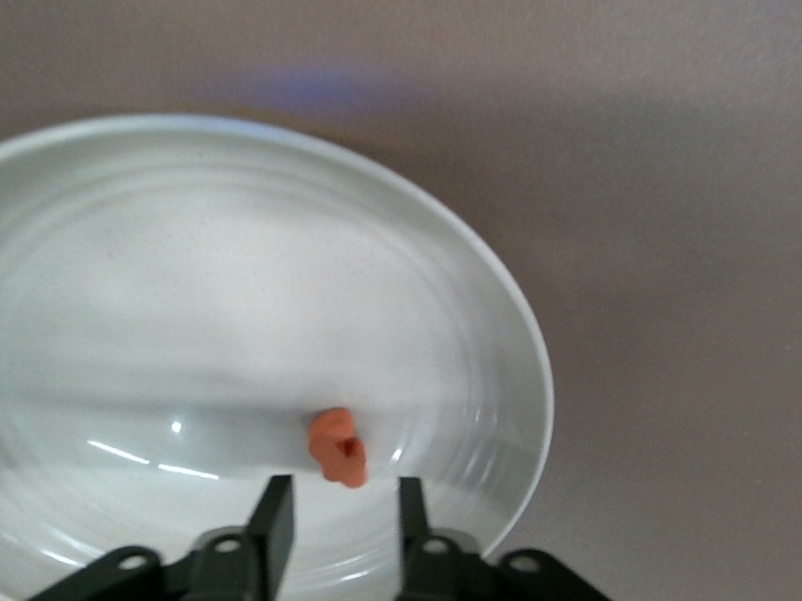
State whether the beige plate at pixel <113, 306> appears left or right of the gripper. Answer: Left
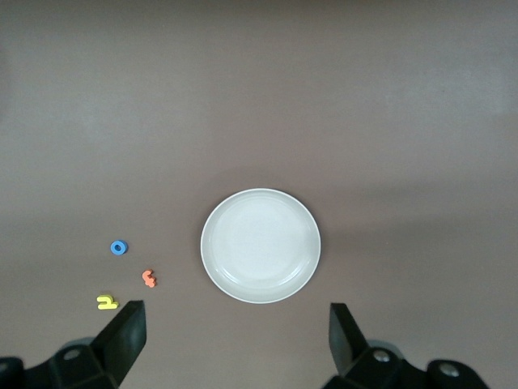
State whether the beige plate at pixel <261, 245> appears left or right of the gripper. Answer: Right
